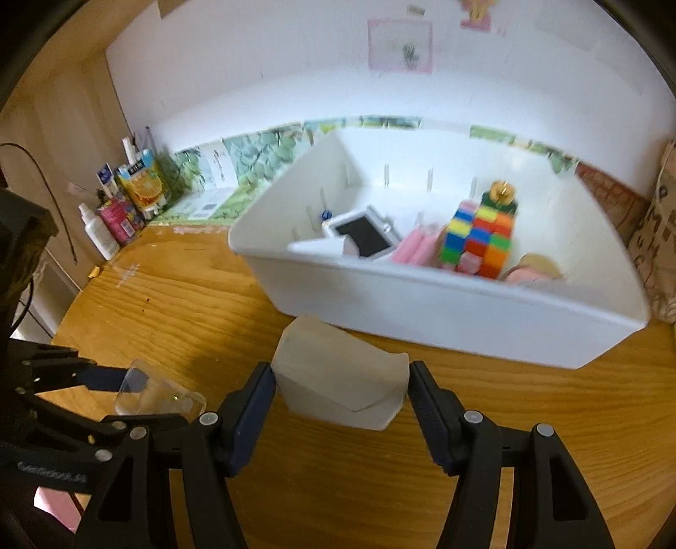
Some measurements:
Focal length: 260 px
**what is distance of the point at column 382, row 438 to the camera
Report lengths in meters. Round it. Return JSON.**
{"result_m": 0.16}

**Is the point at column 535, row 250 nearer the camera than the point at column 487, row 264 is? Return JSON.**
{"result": false}

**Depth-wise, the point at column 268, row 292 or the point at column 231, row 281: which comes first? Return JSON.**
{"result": "point at column 268, row 292"}

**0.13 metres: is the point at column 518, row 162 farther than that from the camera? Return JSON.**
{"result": true}

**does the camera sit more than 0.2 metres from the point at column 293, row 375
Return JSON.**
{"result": false}

